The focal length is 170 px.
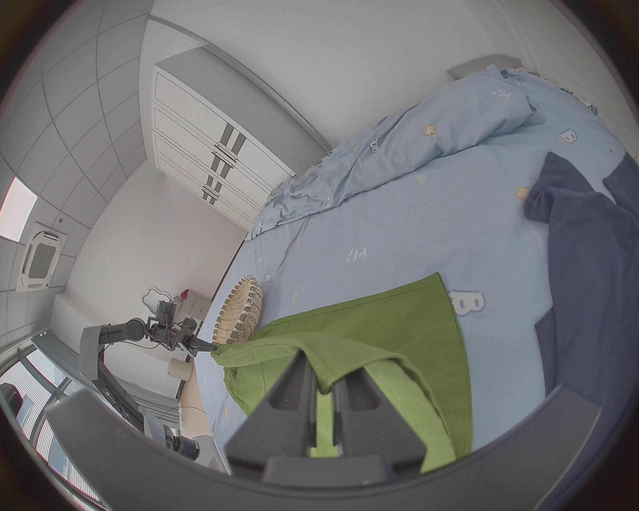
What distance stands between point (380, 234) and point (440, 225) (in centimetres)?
12.6

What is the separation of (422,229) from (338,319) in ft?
0.739

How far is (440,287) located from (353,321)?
0.149 meters

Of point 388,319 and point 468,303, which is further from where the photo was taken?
point 388,319

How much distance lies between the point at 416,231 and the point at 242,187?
5.819 ft

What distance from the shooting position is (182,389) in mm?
2330

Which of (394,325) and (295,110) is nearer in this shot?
(394,325)

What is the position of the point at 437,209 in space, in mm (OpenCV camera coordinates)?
(220, -86, 274)

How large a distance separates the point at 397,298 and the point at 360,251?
0.145m

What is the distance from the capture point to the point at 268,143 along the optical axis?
1.110 meters

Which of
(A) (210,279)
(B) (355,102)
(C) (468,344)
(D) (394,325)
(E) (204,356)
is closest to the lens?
(C) (468,344)

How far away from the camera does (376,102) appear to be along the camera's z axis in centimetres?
97.1

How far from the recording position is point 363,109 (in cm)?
105.4

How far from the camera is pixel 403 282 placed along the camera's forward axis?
0.848 ft

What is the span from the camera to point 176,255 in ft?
8.899

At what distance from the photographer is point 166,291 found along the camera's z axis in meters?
2.551

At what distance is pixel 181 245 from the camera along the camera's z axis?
2788 millimetres

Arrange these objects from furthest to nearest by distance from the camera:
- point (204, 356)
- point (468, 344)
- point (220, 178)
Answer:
point (220, 178) > point (204, 356) > point (468, 344)

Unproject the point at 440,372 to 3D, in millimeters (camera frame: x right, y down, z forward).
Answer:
(139, 133, 148)

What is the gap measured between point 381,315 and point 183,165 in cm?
237.1

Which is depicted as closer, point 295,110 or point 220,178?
point 295,110

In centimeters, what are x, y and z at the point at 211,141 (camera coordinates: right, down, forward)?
(-90.4, -97.1, 115.4)

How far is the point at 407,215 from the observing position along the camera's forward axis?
322 millimetres
